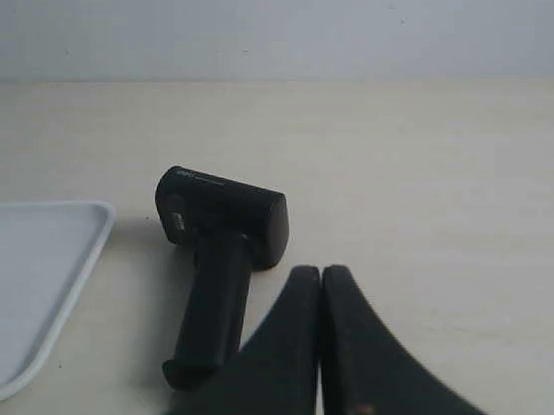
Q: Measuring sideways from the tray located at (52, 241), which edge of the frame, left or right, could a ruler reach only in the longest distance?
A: right
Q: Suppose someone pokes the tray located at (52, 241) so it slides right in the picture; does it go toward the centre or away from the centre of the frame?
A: toward the centre
